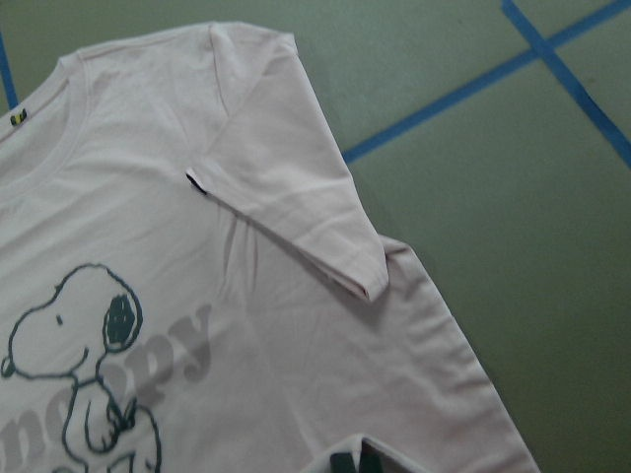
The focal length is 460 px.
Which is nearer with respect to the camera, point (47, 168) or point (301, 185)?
point (301, 185)

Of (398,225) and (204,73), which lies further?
(204,73)

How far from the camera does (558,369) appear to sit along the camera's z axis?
263 millimetres

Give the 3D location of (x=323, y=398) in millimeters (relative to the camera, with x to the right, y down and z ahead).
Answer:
(5, 103, 287)

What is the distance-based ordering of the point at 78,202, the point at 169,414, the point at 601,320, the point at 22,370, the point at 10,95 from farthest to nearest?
the point at 10,95 > the point at 78,202 > the point at 22,370 > the point at 169,414 > the point at 601,320

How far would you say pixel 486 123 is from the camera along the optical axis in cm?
31.3

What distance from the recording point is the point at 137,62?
15.78 inches

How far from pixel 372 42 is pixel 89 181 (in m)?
0.255

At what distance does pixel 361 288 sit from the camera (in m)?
0.298

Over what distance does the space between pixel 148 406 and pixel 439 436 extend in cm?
19.2

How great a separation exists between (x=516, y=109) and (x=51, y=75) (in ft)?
1.318

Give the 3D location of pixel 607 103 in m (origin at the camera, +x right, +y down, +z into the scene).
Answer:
(0.191, -0.086, 0.298)

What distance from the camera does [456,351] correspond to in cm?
27.6

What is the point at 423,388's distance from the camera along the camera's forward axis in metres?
0.275

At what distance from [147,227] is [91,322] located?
0.268 feet

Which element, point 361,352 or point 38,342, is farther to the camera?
point 38,342

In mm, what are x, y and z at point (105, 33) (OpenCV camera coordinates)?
(-196, -187, 420)

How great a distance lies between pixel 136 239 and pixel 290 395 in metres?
0.167

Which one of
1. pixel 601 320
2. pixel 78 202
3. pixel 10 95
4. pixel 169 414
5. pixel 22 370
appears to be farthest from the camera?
pixel 10 95

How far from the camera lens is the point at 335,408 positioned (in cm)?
28.3

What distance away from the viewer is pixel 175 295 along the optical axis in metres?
0.330

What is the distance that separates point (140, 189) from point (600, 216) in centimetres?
32.7

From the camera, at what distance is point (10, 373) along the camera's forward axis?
342 mm
